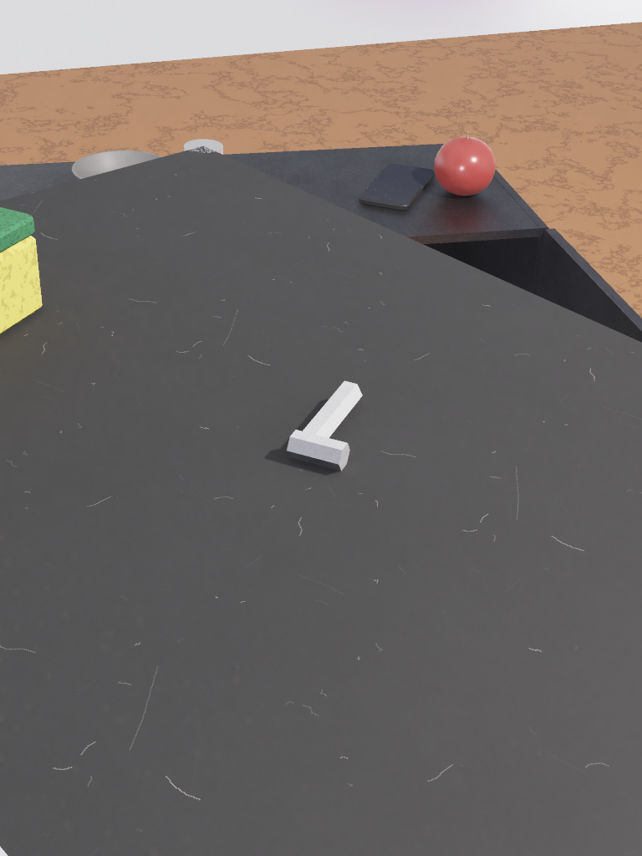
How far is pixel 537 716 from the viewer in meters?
0.255

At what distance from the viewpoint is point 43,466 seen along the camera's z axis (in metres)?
0.325

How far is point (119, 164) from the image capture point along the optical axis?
170.4cm

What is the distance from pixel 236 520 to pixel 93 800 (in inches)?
3.55

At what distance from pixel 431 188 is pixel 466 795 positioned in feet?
5.050

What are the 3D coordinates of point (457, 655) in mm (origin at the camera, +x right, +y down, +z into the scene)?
(29, 49, 269)

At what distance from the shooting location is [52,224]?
1.491ft

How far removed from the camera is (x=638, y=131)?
14.300ft

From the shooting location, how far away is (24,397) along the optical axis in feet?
1.159

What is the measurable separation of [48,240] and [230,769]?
0.253m

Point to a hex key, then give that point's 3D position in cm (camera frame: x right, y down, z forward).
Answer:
(322, 428), at (0.0, 0.0, 33.2)

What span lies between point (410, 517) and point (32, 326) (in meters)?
0.146

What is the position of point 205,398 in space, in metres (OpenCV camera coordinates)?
(-0.033, -0.008, 0.356)

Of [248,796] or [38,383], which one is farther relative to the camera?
[38,383]

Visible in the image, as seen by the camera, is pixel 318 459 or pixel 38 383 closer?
pixel 318 459

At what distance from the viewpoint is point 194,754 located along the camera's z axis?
9.59 inches

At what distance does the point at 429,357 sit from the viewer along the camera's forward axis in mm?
379

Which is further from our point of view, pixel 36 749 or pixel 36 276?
pixel 36 276
